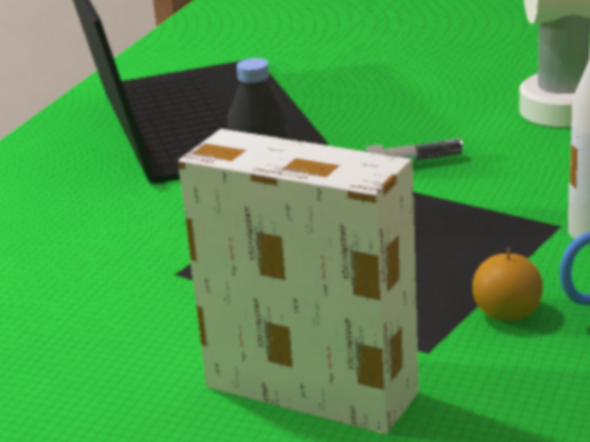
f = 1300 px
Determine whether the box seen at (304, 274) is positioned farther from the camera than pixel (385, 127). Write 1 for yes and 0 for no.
0
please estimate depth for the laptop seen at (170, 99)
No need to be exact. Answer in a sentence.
The laptop seen at (170, 99) has a depth from the camera of 1.6 m.
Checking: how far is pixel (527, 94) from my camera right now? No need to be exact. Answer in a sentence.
Measured from the camera, pixel (527, 94) is 1.5 m away.
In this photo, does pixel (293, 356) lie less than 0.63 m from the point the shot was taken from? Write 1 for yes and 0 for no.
0
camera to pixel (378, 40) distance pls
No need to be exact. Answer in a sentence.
In this image, the depth of pixel (378, 40) is roughly 1.8 m.
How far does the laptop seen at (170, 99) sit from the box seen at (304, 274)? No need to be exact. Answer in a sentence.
The box seen at (304, 274) and the laptop seen at (170, 99) sit about 0.7 m from each other.
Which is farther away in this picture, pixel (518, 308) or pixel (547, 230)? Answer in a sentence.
Depth comparison of pixel (518, 308) and pixel (547, 230): the farther is pixel (547, 230).
